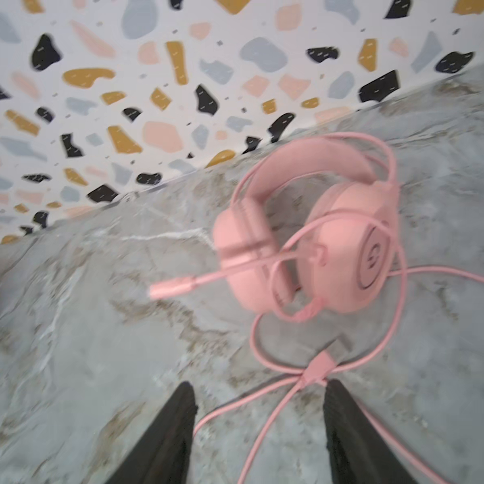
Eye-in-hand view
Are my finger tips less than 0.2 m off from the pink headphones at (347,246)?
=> yes
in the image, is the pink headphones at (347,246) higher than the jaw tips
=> yes
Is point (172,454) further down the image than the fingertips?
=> yes
